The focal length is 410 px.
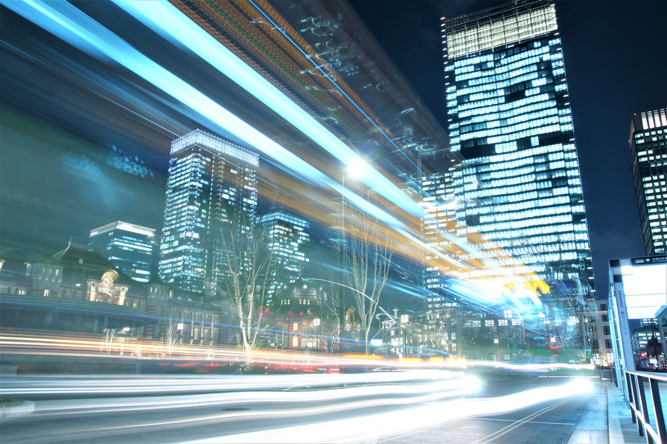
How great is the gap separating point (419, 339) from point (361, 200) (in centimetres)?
5807

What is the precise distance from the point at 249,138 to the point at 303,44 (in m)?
3.16

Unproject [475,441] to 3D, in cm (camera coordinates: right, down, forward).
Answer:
(320, 493, 931)

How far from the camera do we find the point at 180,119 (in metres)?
12.1

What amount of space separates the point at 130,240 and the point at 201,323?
20863 millimetres

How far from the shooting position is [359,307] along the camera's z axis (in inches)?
993

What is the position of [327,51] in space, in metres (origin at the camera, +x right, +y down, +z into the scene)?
(-0.20, -5.45, 13.22)

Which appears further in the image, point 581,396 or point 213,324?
point 213,324

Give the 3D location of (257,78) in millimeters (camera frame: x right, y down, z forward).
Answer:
(-1981, -3773, 10852)

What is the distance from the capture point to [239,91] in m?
11.3

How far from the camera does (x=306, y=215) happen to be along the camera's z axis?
2747 centimetres

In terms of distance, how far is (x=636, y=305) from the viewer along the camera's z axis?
13.7 m

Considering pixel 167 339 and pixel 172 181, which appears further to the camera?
pixel 167 339

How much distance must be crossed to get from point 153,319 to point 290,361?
1499 centimetres

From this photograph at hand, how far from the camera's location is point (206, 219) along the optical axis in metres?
32.9

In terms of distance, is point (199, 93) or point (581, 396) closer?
point (199, 93)

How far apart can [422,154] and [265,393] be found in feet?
69.7

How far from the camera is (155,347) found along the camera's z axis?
165 ft

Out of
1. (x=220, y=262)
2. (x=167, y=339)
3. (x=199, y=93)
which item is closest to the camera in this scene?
(x=199, y=93)

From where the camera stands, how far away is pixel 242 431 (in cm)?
980

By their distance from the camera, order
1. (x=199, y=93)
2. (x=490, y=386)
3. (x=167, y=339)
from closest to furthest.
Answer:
(x=199, y=93), (x=490, y=386), (x=167, y=339)

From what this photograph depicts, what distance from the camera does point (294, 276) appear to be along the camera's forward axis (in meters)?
52.9

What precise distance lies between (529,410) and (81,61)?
18.1 metres
